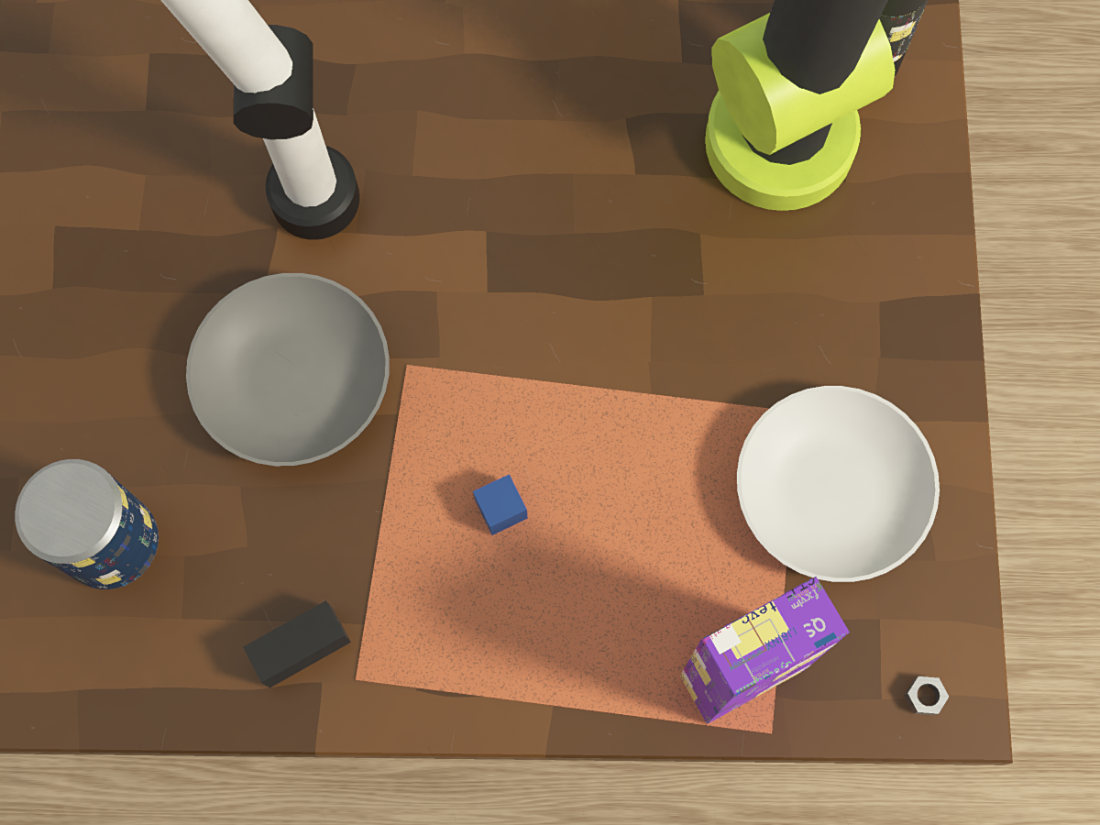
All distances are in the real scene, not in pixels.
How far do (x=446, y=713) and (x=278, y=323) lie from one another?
0.33m

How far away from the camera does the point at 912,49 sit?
4.245ft

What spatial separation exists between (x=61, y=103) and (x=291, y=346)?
0.29 metres

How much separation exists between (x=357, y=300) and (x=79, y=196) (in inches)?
10.09

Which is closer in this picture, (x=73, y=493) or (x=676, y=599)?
(x=73, y=493)

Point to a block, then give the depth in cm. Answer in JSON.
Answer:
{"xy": [500, 504], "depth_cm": 115.4}

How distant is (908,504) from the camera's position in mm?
1170

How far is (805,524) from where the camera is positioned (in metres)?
1.18

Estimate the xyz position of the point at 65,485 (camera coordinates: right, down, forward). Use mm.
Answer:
(-335, 50, 1080)

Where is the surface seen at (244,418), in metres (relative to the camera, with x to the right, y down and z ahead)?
(-0.235, 0.005, 1.200)

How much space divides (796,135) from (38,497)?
1.949 ft

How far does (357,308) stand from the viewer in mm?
1205

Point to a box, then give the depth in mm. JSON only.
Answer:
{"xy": [762, 649], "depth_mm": 965}

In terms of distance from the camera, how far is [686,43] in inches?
51.06

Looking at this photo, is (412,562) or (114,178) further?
(114,178)

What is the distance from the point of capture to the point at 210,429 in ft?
3.85

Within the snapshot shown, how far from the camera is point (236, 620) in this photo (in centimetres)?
116.3

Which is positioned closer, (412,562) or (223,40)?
(223,40)

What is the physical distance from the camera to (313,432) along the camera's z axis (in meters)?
1.20
